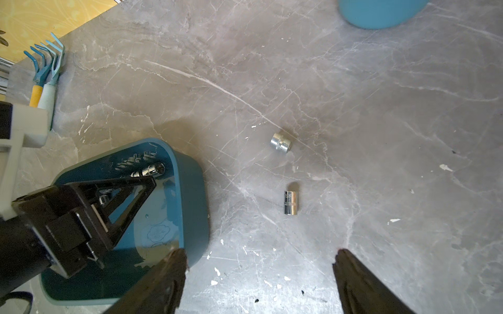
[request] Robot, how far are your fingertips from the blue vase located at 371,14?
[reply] 25.9 cm.
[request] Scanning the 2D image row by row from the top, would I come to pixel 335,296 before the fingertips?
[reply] No.
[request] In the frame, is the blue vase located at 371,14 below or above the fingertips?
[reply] Above.
